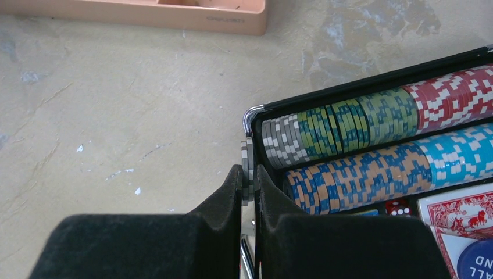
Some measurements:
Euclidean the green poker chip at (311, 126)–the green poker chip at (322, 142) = 1.4 centimeters.
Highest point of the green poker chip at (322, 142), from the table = 4.7 centimeters.
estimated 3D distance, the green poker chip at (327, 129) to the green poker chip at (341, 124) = 1.1 centimeters.
